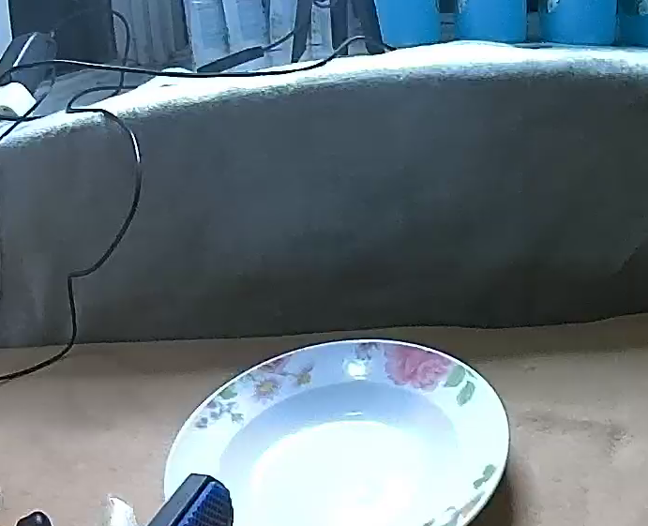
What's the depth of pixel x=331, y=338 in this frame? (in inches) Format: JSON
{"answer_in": 16.8}
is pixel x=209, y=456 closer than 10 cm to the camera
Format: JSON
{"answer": false}
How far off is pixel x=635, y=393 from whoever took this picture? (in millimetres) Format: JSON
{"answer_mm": 303}
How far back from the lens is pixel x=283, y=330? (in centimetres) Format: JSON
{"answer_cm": 44.2}
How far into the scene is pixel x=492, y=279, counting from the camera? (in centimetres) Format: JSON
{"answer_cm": 39.0}
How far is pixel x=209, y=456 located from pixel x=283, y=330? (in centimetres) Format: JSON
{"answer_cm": 15.0}
